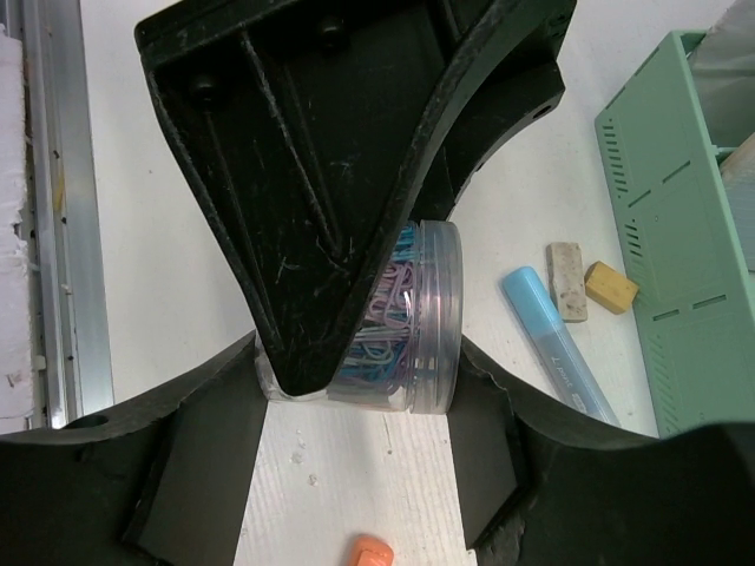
If every pixel's y is replaced by the image height minus y, which side of the grey eraser located at (564, 256) does the orange-capped highlighter located at (373, 547) land on, right or left?
Options: left | right
left
To list the grey eraser located at (564, 256) after the orange-capped highlighter located at (373, 547) when naming things across the image from one edge to the other, which edge, left or right, do you begin at?
Options: right | left
left
Sliding the yellow eraser located at (606, 285) straight sideways out of the frame, which way is the shorter trip, left or right?
Options: right | left
right
Using screen coordinates where y increases downward, is the dy needed to move a cursor from the blue highlighter located at (578, 388) to the orange-capped highlighter located at (373, 547) positive or negative?
Options: negative | positive
positive
